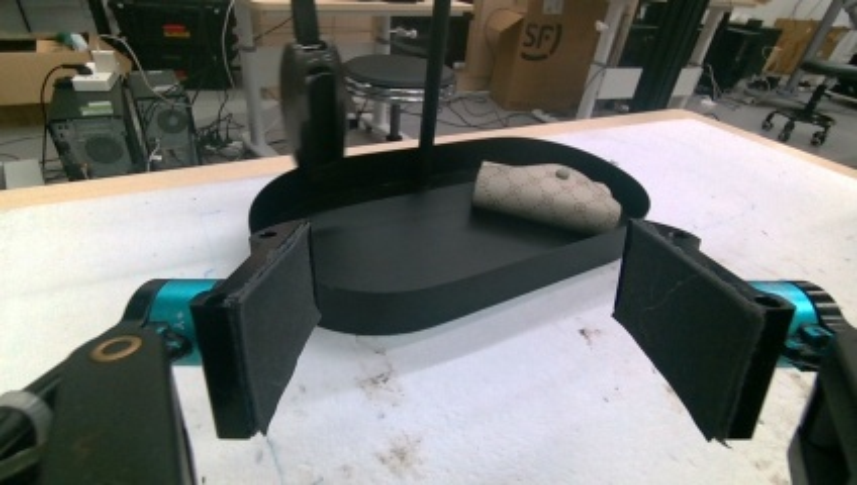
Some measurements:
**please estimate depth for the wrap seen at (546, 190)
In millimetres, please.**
~320 mm

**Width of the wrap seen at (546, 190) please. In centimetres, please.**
~4.4 cm

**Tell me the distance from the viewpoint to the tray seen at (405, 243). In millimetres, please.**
~302 mm

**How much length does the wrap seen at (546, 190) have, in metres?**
~0.107 m

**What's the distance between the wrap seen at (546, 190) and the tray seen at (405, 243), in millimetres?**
~111 mm

